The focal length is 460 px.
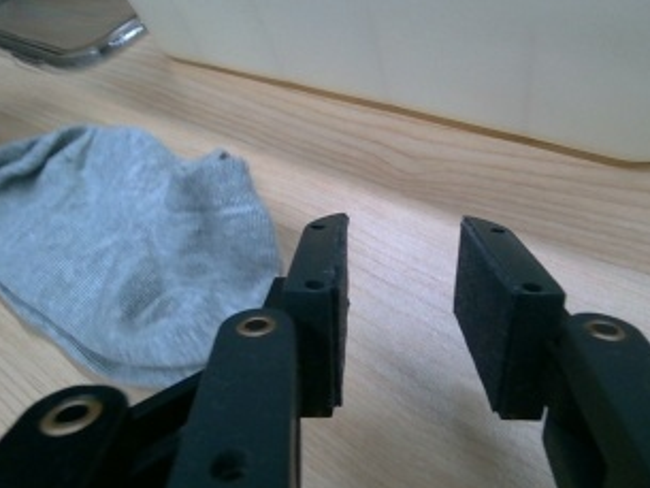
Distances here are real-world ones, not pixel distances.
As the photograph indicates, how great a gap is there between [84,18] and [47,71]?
0.063 metres

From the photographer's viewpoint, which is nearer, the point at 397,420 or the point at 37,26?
the point at 397,420

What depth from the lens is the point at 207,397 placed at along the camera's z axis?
5.6 cm

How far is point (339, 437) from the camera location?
121mm

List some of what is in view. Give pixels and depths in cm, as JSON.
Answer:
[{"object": "sock", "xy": [116, 239], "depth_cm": 17.6}, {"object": "box wall", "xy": [448, 47], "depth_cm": 15.0}]

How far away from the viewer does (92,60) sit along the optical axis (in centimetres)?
29.5

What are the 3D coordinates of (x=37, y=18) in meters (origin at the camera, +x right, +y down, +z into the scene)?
(-0.211, -0.167, 0.358)

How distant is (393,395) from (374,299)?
0.031m

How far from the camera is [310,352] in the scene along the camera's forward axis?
74mm

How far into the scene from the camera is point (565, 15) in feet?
0.390

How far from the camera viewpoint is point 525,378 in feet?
0.239

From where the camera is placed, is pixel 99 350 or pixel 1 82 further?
pixel 1 82

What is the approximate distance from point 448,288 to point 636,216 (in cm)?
6.4

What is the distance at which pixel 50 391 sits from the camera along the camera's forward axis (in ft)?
0.507

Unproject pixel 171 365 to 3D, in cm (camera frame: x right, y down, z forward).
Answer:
(-4.1, 3.3, 13.0)

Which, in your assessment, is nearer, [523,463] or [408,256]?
[523,463]

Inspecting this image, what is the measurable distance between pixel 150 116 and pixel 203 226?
0.106m

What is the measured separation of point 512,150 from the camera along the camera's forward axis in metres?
0.166
